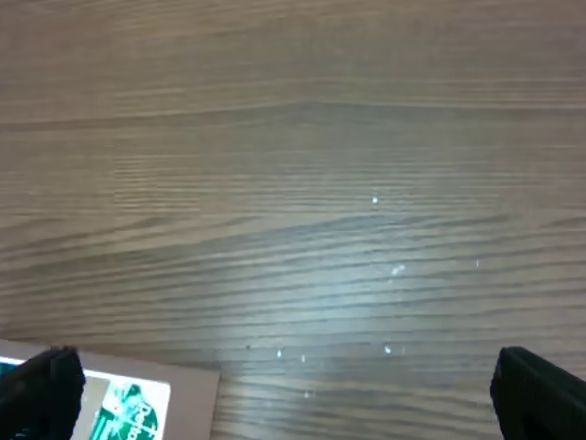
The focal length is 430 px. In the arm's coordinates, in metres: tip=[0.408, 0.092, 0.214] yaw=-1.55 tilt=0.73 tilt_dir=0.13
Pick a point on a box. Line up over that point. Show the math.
Box: at (179, 404)
Spot straight below the gripper: (312, 352)
Error right in the image: about -0.069 m
Error up in the image: about -0.026 m
Image right, in the arm's axes = (cos(yaw), sin(yaw)) = (cos(-1.55), sin(-1.55)) = (0.021, -1.000)
Image up, in the arm's axes = (-sin(yaw), cos(yaw)) = (1.000, 0.021)
Move = error right * image right + error up * image up = -0.069 * (0.021, -1.000) + (-0.026) * (1.000, 0.021) = (-0.027, 0.068) m
New position = tip + move = (0.408, 0.092) + (-0.027, 0.068) = (0.381, 0.160) m
Length of the move = sqrt((-0.027)^2 + 0.068^2) = 0.073 m
Already lined up (within 0.02 m)? 0.073 >= 0.02, so no
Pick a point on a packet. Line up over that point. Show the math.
Packet: at (125, 415)
Spot straight below the gripper: (312, 352)
Error right in the image: about -0.121 m
Error up in the image: about -0.039 m
Image right, in the arm's axes = (cos(yaw), sin(yaw)) = (cos(-1.55), sin(-1.55)) = (0.021, -1.000)
Image up, in the arm's axes = (-sin(yaw), cos(yaw)) = (1.000, 0.021)
Move = error right * image right + error up * image up = -0.121 * (0.021, -1.000) + (-0.039) * (1.000, 0.021) = (-0.042, 0.120) m
New position = tip + move = (0.408, 0.092) + (-0.042, 0.120) = (0.366, 0.212) m
Length of the move = sqrt((-0.042)^2 + 0.120^2) = 0.127 m
Already lined up (within 0.02 m)? 0.127 >= 0.02, so no
